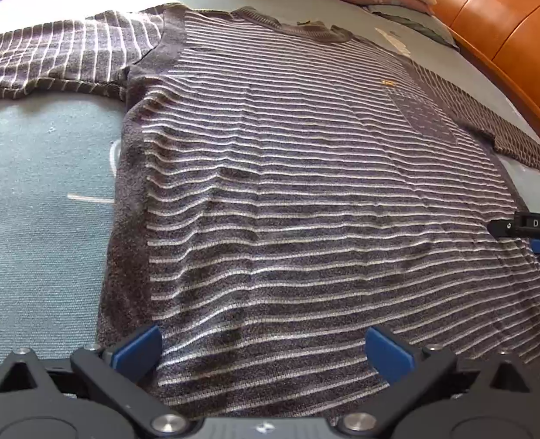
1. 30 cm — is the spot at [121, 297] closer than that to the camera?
yes
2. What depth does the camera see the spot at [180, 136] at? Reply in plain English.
From the lens, the spot at [180, 136] is about 22 cm away.
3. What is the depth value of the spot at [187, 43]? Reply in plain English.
The spot at [187, 43] has a depth from the camera of 33 cm.
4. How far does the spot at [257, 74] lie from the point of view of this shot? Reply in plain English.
The z-distance from the camera to the spot at [257, 74] is 33 cm.
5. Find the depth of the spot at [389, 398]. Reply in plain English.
The spot at [389, 398] has a depth from the camera of 6 cm.
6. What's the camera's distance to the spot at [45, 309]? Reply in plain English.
The range from the camera to the spot at [45, 309] is 13 cm.
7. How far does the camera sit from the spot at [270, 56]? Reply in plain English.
The spot at [270, 56] sits 37 cm from the camera.
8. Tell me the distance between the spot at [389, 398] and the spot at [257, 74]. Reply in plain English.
The direct distance between the spot at [389, 398] and the spot at [257, 74] works out to 33 cm.
